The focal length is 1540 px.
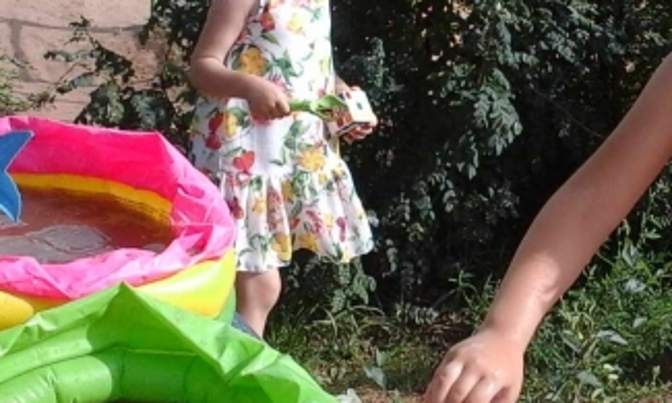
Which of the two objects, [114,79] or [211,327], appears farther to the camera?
[114,79]

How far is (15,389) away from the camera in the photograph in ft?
7.37

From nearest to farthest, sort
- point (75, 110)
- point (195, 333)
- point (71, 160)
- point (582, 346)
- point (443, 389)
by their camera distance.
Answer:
point (443, 389), point (195, 333), point (71, 160), point (582, 346), point (75, 110)

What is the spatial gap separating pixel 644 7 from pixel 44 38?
3.34m

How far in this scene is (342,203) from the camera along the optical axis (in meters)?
3.70

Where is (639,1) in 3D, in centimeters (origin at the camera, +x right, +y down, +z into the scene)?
(87, -58, 437)

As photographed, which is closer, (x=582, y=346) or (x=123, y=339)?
(x=123, y=339)

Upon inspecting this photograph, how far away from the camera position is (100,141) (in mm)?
3246

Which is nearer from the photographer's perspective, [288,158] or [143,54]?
[288,158]

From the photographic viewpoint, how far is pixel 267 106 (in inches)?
131

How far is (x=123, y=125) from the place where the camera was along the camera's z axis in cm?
416

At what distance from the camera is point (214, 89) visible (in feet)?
11.2

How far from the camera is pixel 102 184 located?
3246 mm

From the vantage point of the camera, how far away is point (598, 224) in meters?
1.97

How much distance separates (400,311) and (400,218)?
277 millimetres

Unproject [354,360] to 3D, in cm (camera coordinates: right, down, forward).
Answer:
(5, 42, 411)

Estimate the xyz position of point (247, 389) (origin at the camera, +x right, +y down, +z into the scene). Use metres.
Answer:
(-0.13, 0.28, 2.28)

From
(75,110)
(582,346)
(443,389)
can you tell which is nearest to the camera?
(443,389)

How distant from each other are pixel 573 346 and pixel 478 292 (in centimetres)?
36

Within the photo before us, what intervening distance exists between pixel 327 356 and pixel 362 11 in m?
0.94

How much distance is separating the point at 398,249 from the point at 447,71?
1.79 ft

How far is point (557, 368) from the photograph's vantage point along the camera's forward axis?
4.03 metres

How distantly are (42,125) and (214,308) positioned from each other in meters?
0.78
